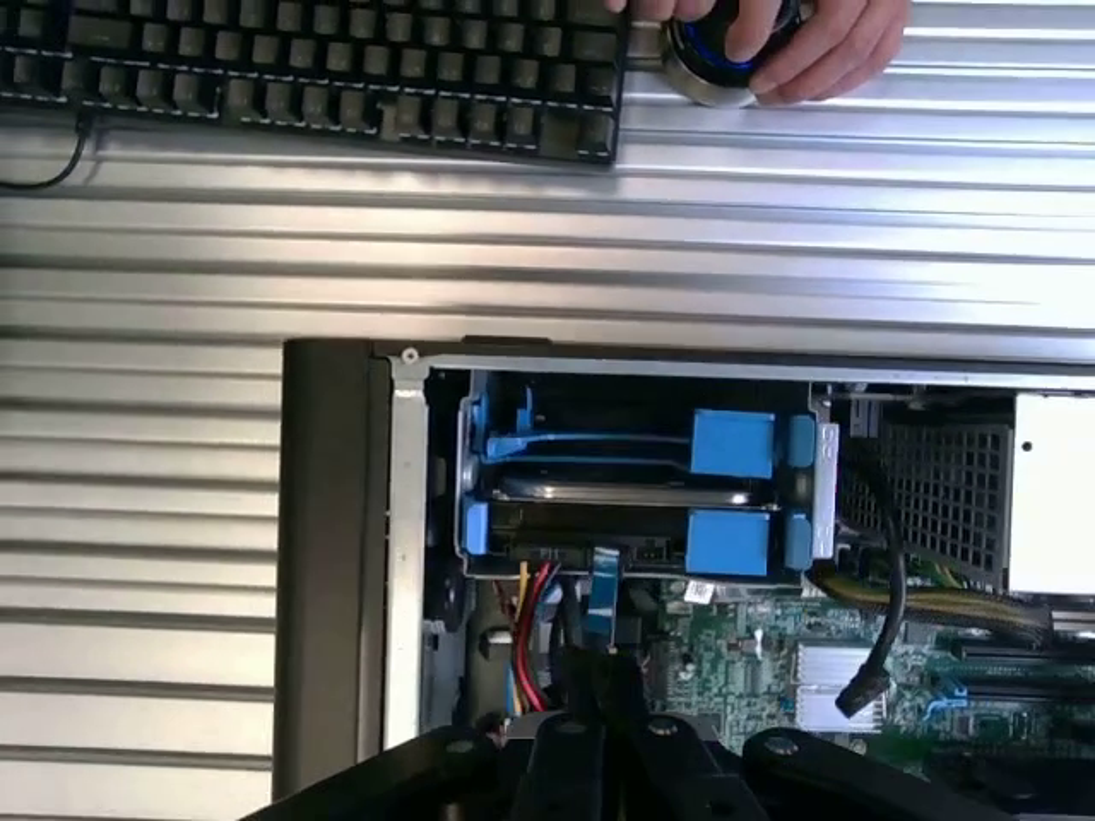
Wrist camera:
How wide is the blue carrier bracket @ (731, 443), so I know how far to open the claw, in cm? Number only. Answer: 2.7
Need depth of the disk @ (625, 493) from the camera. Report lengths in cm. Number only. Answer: 22.7
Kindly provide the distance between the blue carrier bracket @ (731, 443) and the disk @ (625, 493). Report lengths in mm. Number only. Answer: 38
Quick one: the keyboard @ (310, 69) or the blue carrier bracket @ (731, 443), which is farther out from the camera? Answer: keyboard
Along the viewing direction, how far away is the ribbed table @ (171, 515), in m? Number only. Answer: 0.381
